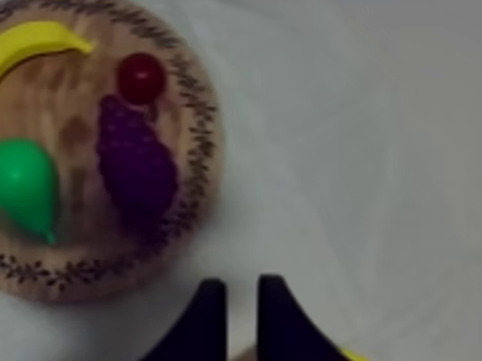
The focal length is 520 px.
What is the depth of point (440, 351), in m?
0.51
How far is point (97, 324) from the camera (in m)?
0.41
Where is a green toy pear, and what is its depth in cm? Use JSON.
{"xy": [19, 164], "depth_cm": 37.3}
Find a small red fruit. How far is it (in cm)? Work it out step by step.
Pixel: (140, 68)
Opposite edges: (141, 53), (141, 104)
Apparent size = 104 - 53 = 51 px
True size: about 4.6 cm
Distance from the camera = focal length * true size / apparent size = 520 * 4.6 / 51 = 46.9 cm
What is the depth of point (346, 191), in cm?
52.2
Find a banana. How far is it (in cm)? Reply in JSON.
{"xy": [33, 37], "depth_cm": 42.7}
